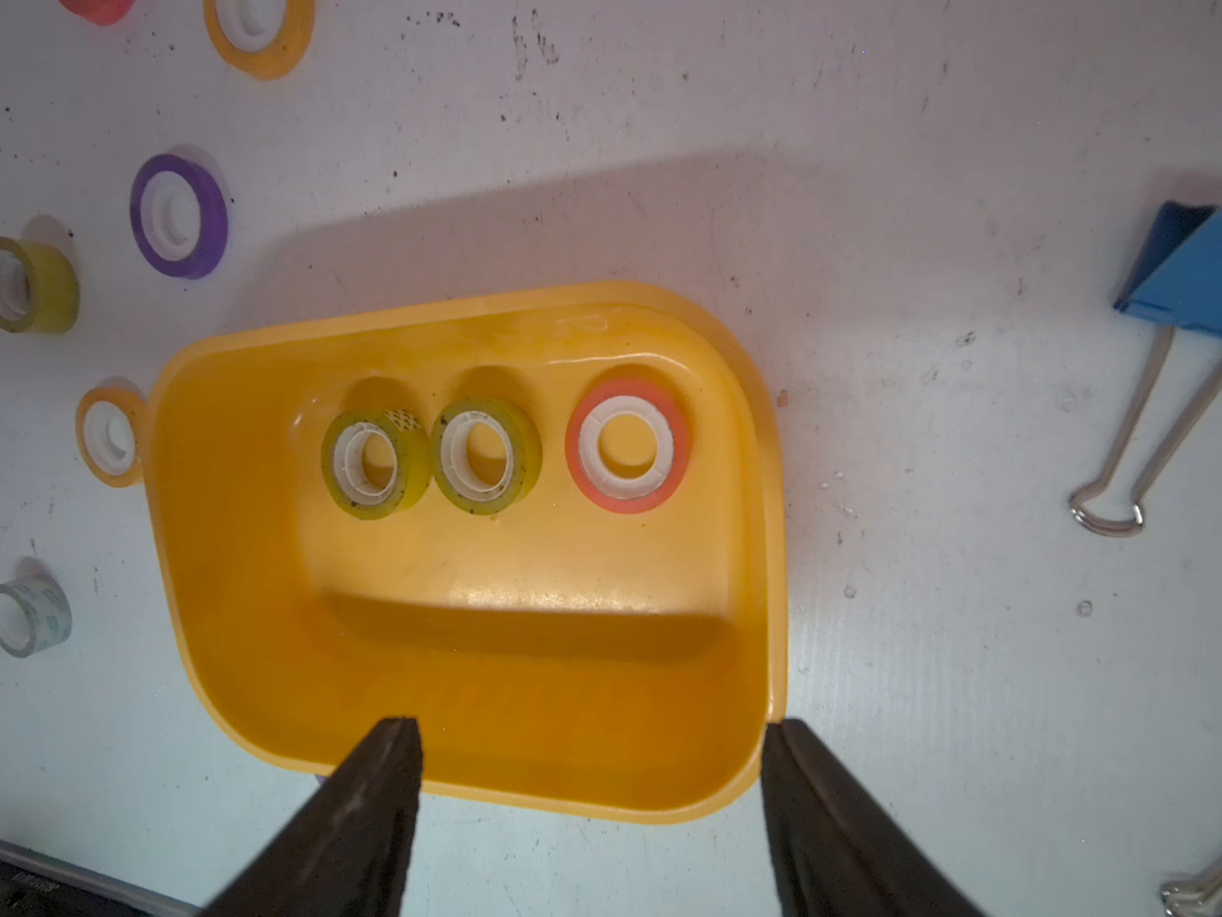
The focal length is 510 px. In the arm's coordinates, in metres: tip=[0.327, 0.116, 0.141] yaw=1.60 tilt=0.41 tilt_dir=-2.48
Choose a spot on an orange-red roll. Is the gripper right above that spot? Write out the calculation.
Orange-red roll: at (628, 503)
Going straight down, the gripper lands at: (686, 543)
Error right in the picture ≈ -0.024 m
Error up in the picture ≈ 0.017 m
Picture right, in the arm's axes = (cos(yaw), sin(yaw)) = (cos(1.60), sin(1.60)) = (-0.029, 1.000)
Picture up, in the arm's axes = (-sin(yaw), cos(yaw)) = (-1.000, -0.029)
Move = error right · picture right + error up · picture up = -0.024 · (-0.029, 1.000) + 0.017 · (-1.000, -0.029) = (-0.016, -0.024) m
Target = tip + move = (0.327, 0.116) + (-0.016, -0.024) = (0.311, 0.092) m
Length of the move = √((-0.016)² + (-0.024)²) = 0.029 m
Lined up (within 0.02 m)? 0.029 ≥ 0.02, so no
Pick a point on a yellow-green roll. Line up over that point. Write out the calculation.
Yellow-green roll: at (408, 476)
Going straight down, the gripper lands at: (686, 543)
Error right in the picture ≈ -0.122 m
Error up in the picture ≈ 0.025 m
Picture right, in the arm's axes = (cos(yaw), sin(yaw)) = (cos(1.60), sin(1.60)) = (-0.029, 1.000)
Picture up, in the arm's axes = (-sin(yaw), cos(yaw)) = (-1.000, -0.029)
Move = error right · picture right + error up · picture up = -0.122 · (-0.029, 1.000) + 0.025 · (-1.000, -0.029) = (-0.021, -0.123) m
Target = tip + move = (0.327, 0.116) + (-0.021, -0.123) = (0.306, -0.007) m
Length of the move = √((-0.021)² + (-0.123)²) = 0.125 m
Lined up already (within 0.02 m)? 0.125 ≥ 0.02, so no
